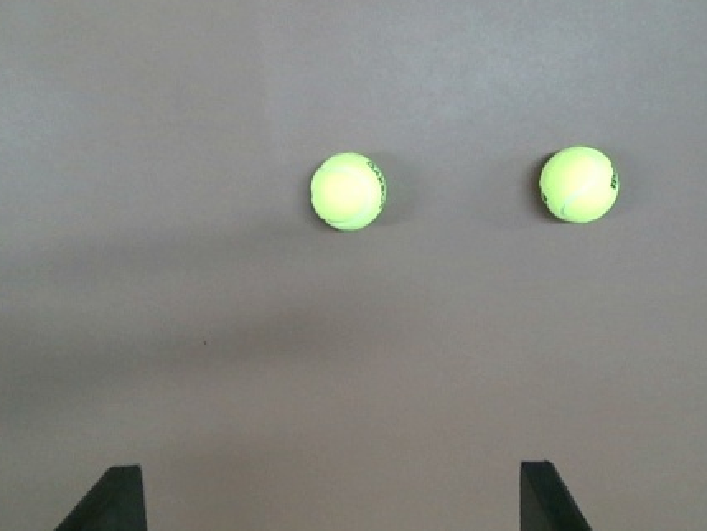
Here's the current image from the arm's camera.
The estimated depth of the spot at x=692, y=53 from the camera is five hundred sixty millimetres.
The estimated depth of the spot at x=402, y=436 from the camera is six hundred fifty millimetres.
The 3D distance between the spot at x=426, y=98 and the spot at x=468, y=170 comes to seventy-eight millimetres.
